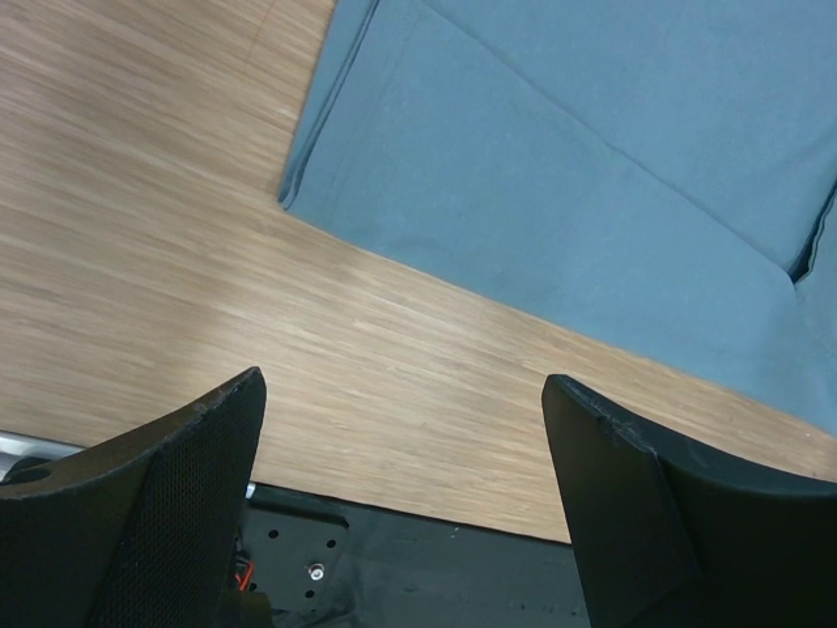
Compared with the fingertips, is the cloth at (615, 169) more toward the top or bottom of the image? The cloth at (615, 169) is closer to the top edge than the fingertips.
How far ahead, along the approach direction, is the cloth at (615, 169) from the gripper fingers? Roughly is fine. Still 22cm.
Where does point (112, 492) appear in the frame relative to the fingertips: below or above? In the frame, point (112, 492) is below the fingertips.
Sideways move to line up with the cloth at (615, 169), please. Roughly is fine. For the cloth at (615, 169): 14cm to the right.
